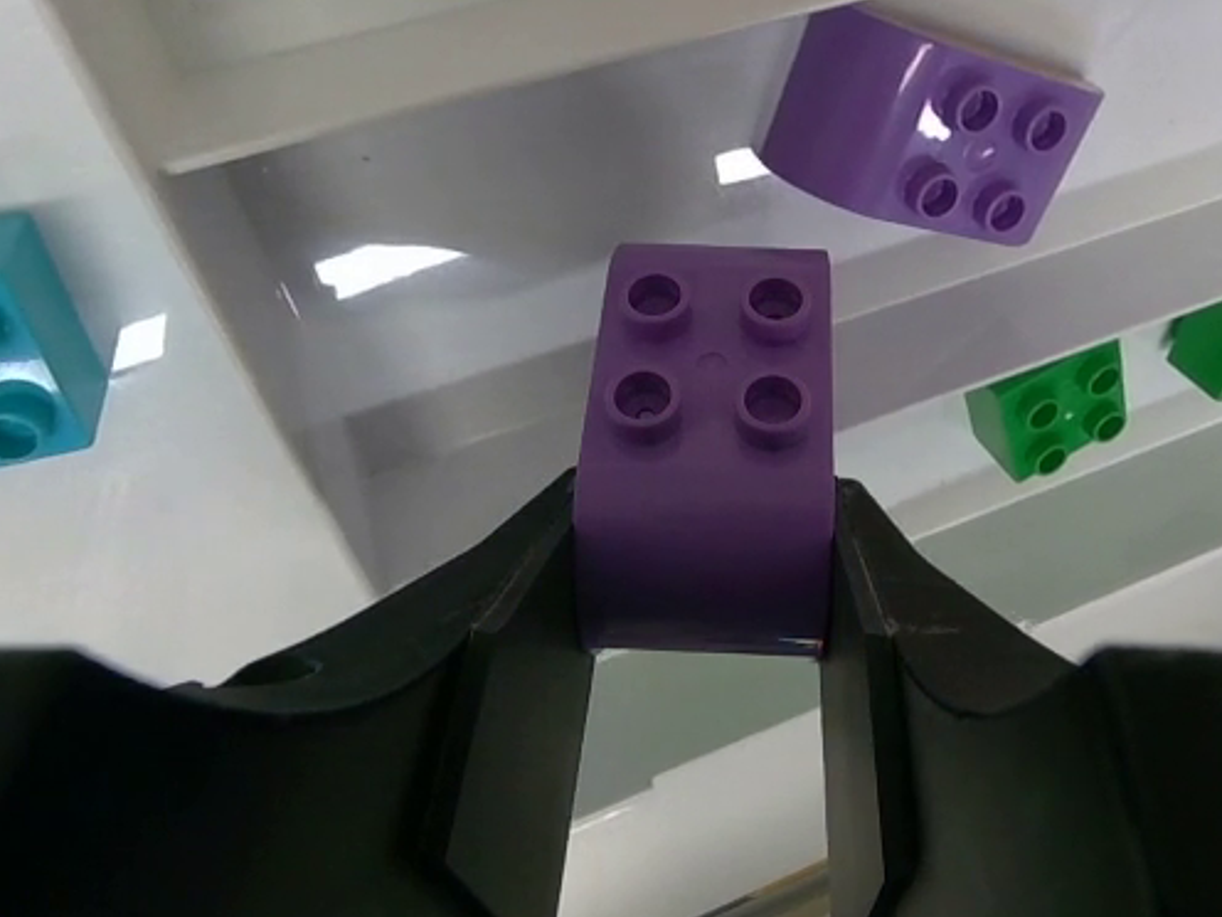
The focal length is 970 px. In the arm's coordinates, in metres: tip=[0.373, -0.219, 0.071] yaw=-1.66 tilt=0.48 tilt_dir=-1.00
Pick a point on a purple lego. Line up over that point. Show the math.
Purple lego: pixel (703, 481)
Going straight down, the gripper lands at: (699, 494)
Gap right in the picture ≈ -0.007 m
Gap up in the picture ≈ 0.021 m
Picture right, in the arm's axes = (cos(yaw), sin(yaw)) = (cos(-1.66), sin(-1.66)) = (-0.089, -0.996)
Picture up, in the arm's axes = (-sin(yaw), cos(yaw)) = (0.996, -0.089)
Move = gap right * picture right + gap up * picture up = -0.007 * (-0.089, -0.996) + 0.021 * (0.996, -0.089) = (0.022, 0.005) m
Target = tip + move = (0.373, -0.219) + (0.022, 0.005) = (0.395, -0.214) m
Distance to move = sqrt(0.022^2 + 0.005^2) = 0.023 m
Lined up before the move (within 0.02 m)? 0.023 >= 0.02, so no
